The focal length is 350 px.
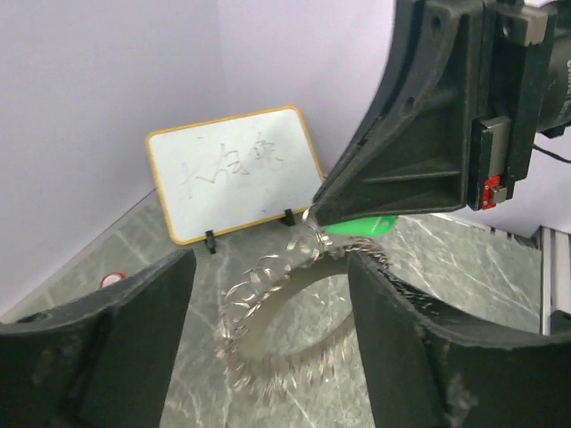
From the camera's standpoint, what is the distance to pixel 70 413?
6.0cm

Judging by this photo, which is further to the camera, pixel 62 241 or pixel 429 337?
pixel 62 241

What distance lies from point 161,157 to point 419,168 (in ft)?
1.734

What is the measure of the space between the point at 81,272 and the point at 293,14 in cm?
58.6

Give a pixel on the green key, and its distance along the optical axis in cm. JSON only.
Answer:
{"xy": [361, 228], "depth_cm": 21.4}

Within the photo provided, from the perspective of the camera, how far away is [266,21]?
2.177 ft

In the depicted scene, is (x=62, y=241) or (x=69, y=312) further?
(x=62, y=241)

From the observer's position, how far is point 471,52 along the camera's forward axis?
13.5cm

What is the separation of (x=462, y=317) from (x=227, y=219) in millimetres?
560

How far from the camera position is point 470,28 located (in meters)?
0.130

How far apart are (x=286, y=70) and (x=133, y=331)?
71.0cm

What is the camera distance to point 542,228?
2.153ft

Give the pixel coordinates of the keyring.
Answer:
(286, 330)

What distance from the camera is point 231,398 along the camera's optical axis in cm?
44.7

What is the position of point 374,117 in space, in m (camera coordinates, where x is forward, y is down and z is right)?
(0.182, -0.052, 0.047)

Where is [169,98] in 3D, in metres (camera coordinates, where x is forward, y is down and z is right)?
(0.688, -0.233, -0.227)

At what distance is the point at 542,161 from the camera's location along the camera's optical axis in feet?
1.925

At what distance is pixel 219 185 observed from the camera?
2.068 ft

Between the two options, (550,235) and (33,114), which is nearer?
(33,114)
